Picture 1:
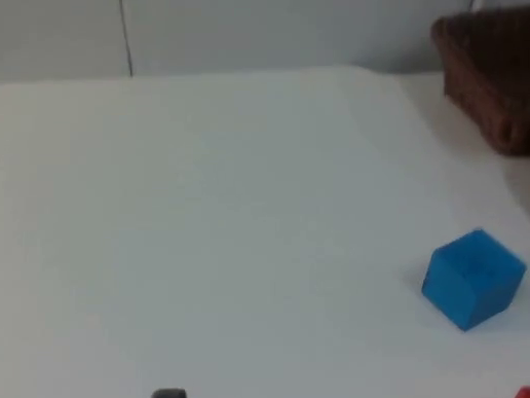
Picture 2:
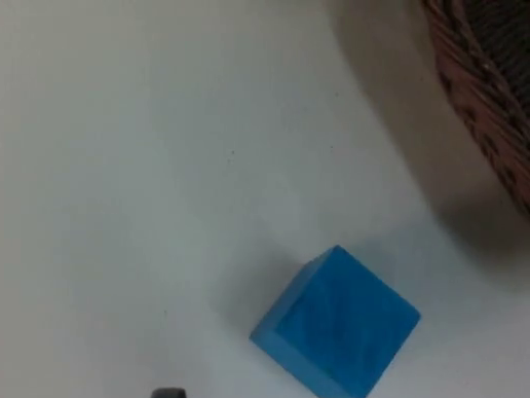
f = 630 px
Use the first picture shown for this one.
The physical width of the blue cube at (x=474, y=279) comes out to 7.2 cm.
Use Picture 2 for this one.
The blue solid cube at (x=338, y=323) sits 27.7 cm from the camera.
